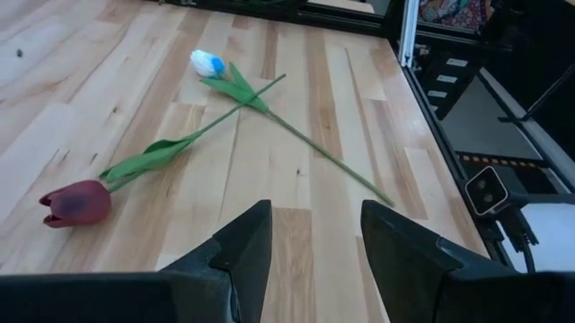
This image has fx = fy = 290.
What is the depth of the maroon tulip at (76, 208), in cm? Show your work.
Actual size: about 3.3 cm
Edges: (72, 184), (79, 224)
Size in pixels = sqrt((79 - 72)^2 + (224 - 184)^2) = 41 px
Depth = focal length * actual size / size in pixels = 290 * 3.3 / 41 = 23.3 cm
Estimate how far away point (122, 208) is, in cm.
26.7
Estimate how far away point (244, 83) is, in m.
0.411
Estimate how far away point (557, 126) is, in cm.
191.9
